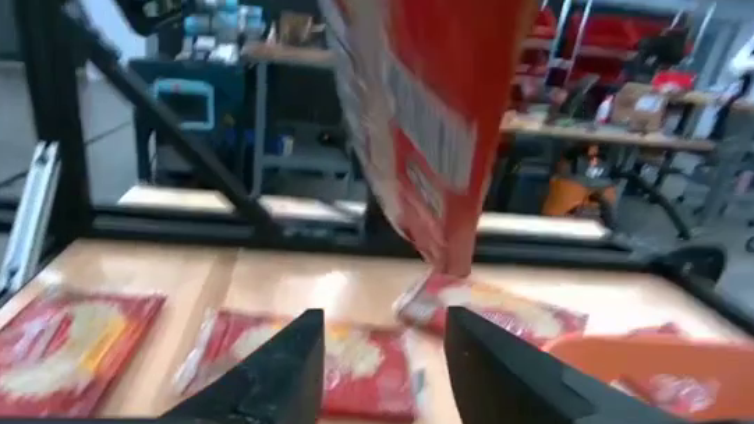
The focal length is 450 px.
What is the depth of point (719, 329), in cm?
46.0
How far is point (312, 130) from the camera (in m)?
3.012
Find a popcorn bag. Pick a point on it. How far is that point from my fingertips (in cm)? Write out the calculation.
Where the fingertips would meet: pixel (384, 324), depth ≈ 10.9 cm
Popcorn bag: pixel (537, 321), depth ≈ 41.2 cm
Forward = object depth - fingertip depth = 41.2 - 10.9 = 30.3 cm
Right of the fingertips ≈ 16.9 cm
Down from the fingertips ≈ 5.0 cm
Distance = sqrt(forward^2 + right^2 + down^2) = sqrt(30.3^2 + 16.9^2 + 5.0^2) = 35.1 cm
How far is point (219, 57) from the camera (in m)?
2.249
